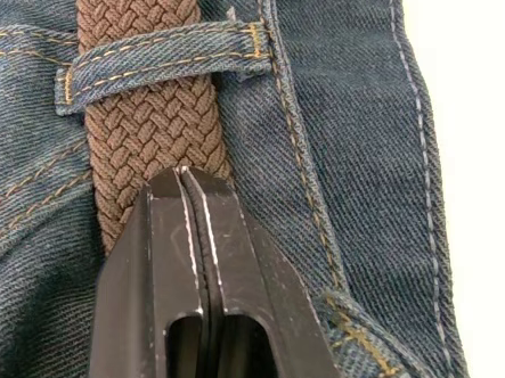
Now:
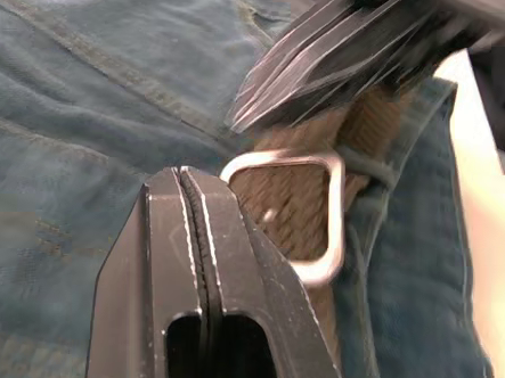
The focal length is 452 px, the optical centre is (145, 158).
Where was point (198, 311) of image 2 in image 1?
on the gripper
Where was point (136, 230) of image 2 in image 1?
on the gripper
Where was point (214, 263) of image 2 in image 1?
on the gripper
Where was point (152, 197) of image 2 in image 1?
on the gripper
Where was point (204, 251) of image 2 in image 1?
on the gripper
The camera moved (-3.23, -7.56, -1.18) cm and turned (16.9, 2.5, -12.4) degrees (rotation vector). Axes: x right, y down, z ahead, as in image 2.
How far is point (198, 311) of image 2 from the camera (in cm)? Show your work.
Same point in image 1: it moves with the camera, so can't triangulate
Depth by eye ≈ 5.8 cm
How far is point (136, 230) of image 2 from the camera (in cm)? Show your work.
Same point in image 1: it moves with the camera, so can't triangulate
Depth by eye ≈ 7.2 cm
